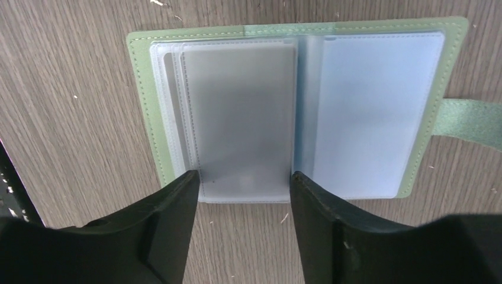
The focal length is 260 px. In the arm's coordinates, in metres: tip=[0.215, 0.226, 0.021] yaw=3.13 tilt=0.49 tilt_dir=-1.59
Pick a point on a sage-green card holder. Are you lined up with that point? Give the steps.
Sage-green card holder: pixel (272, 100)
Where the gripper would land: (242, 175)
Error right in the image ≈ 0.015 m
Error up in the image ≈ 0.045 m
Image right, in the arm's axes = (cos(yaw), sin(yaw)) = (cos(3.13), sin(3.13)) = (-1.000, 0.012)
Image up, in the arm's axes = (-sin(yaw), cos(yaw)) = (-0.012, -1.000)
Move = error right · image right + error up · image up = 0.015 · (-1.000, 0.012) + 0.045 · (-0.012, -1.000) = (-0.016, -0.045) m
Goal = tip + move = (0.215, 0.226) + (-0.016, -0.045) = (0.199, 0.181) m
Length of the move = √((-0.016)² + (-0.045)²) = 0.048 m
Lined up (within 0.02 m)? 0.048 ≥ 0.02, so no
